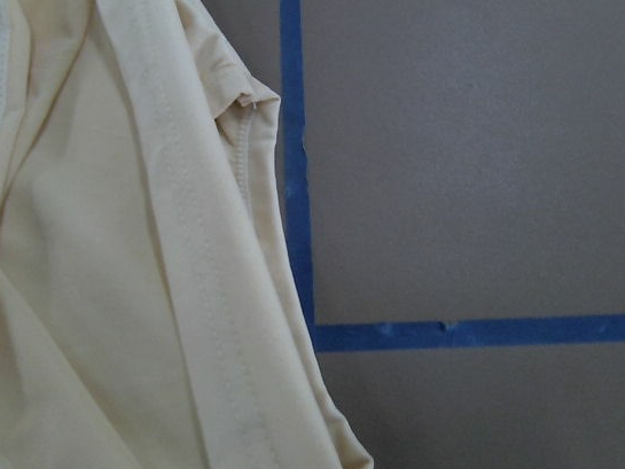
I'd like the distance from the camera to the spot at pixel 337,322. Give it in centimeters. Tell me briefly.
The spot at pixel 337,322 sits 20.3 cm from the camera.
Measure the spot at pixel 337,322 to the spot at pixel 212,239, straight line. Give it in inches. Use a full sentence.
Taking depth into account, the spot at pixel 337,322 and the spot at pixel 212,239 are 2.3 in apart.
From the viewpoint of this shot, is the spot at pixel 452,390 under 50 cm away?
yes
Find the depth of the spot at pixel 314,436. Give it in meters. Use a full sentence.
In camera coordinates, the spot at pixel 314,436 has a depth of 0.161 m.
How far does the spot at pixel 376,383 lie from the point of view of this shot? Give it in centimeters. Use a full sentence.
The z-distance from the camera to the spot at pixel 376,383 is 19.4 cm.
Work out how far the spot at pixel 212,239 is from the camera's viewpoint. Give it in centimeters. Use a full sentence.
The camera is separated from the spot at pixel 212,239 by 18.8 cm.
